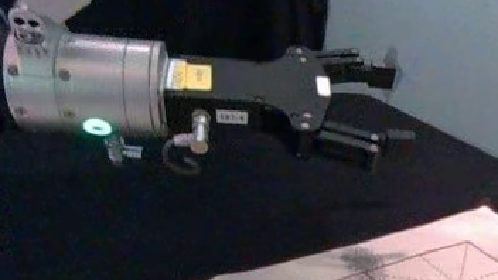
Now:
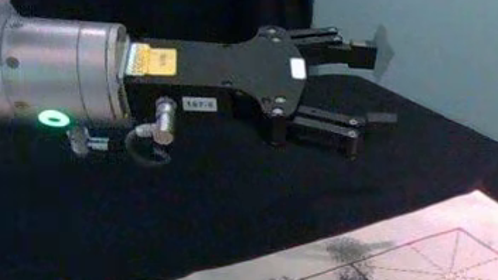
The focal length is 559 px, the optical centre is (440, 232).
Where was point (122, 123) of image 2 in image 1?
[159, 133]
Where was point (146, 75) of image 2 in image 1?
[184, 89]
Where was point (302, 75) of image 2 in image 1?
[326, 93]
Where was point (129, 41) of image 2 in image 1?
[168, 57]
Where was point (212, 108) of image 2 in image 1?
[243, 121]
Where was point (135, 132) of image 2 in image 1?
[172, 141]
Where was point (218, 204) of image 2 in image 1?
[237, 213]
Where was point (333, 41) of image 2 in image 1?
[354, 62]
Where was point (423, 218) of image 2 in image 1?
[434, 231]
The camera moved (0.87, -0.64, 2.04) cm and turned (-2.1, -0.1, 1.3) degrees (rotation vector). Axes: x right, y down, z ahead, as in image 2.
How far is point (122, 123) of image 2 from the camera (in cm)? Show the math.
Match in image 1: (159, 133)
Lens distortion: small
Corrected for the turn = (159, 133) rotated by (2.1, 0.1, -1.3) degrees = (156, 118)
Shift in x = 156 - 122 = 34 px
Pixels from centre = 156 - 440 = -284 px
Depth = (focal length * move right - pixels from centre * move ahead) / shift = (559 * 0.87 - (-284) * 2.04) / 34 = (486.33 - (-579.36)) / 34 = 1065.69 / 34 = 31.3 cm
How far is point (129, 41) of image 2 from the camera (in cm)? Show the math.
Match in image 1: (168, 57)
Lens distortion: small
Corrected for the turn = (168, 57) rotated by (2.1, 0.1, -1.3) degrees = (162, 41)
Shift in x = 162 - 129 = 33 px
Pixels from centre = 162 - 440 = -278 px
Depth = (focal length * move right - pixels from centre * move ahead) / shift = (559 * 0.87 - (-278) * 2.04) / 33 = (486.33 - (-567.12)) / 33 = 1053.45 / 33 = 31.9 cm
